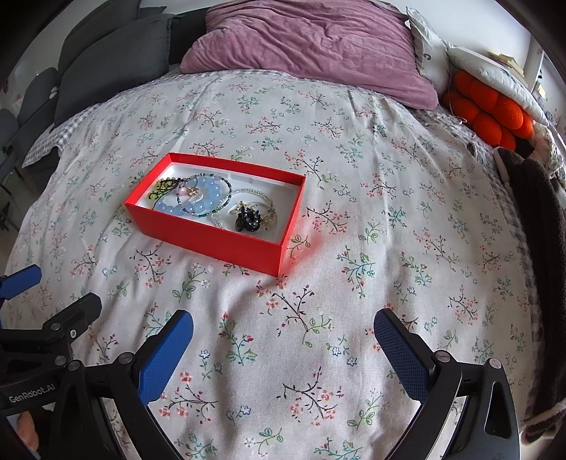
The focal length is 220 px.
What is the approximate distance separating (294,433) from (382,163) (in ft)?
1.25

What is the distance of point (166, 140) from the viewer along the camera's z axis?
0.31 metres

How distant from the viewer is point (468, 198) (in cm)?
28.9

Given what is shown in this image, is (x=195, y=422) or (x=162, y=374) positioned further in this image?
(x=195, y=422)

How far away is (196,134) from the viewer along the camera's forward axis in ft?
1.06

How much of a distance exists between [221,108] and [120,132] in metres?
0.26

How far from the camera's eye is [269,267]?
0.670 ft

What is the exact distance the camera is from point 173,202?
0.672 feet

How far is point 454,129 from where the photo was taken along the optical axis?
395 mm

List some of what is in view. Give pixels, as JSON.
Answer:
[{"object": "fine pearly strand", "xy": [260, 194]}]

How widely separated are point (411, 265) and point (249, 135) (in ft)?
1.02

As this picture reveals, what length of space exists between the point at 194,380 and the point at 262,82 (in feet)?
1.75

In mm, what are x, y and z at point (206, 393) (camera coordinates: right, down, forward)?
(-70, 129, 156)

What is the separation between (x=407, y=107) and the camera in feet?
1.64

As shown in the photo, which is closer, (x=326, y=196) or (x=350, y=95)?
(x=326, y=196)

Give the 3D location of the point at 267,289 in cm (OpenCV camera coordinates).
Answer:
(-1.6, 3.9, 20.7)

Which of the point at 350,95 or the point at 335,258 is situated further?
the point at 350,95

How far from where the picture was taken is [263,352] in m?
0.18
